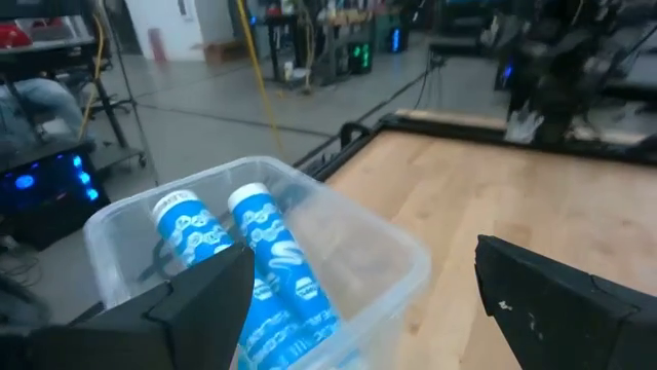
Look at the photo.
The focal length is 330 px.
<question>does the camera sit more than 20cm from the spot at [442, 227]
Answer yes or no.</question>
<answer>yes</answer>
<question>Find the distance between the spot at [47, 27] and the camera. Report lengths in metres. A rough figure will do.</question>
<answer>2.15m</answer>
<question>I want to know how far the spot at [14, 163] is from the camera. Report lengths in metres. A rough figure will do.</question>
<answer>1.88m</answer>
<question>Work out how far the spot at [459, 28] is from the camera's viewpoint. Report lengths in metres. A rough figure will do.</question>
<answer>1.22m</answer>
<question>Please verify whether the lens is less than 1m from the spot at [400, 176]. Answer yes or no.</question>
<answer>yes</answer>
